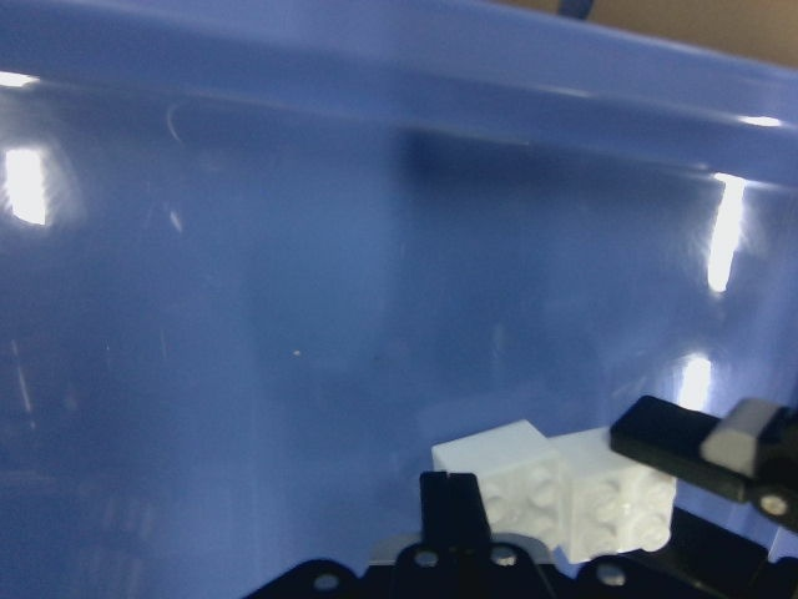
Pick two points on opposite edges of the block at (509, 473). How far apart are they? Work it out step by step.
True span: about 3.4 cm
Edges: (474, 435), (559, 527)
Span in the image = sqrt((559 - 474)^2 + (527 - 435)^2) = 125 px
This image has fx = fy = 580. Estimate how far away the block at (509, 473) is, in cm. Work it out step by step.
Distance = focal length * true span / span in the image = 580 * 3.4 / 125 = 15.8 cm
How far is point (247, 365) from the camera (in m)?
0.150
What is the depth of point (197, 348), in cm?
14.5
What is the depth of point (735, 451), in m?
0.135
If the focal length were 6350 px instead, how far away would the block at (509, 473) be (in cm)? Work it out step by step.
Distance = focal length * true span / span in the image = 6350 * 3.4 / 125 = 172.7 cm
